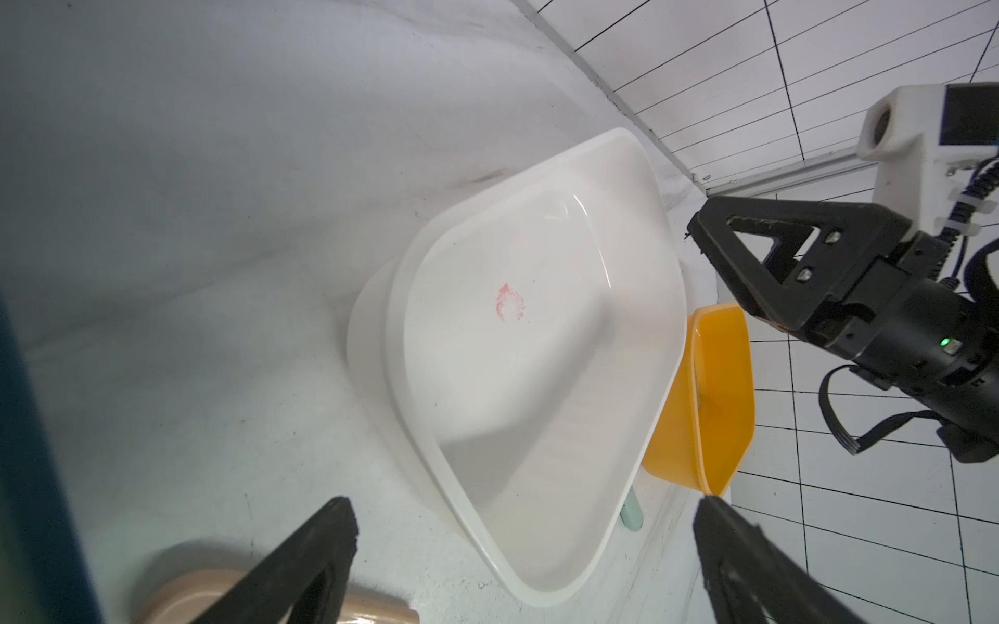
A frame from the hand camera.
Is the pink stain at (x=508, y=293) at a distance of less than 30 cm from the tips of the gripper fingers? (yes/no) yes
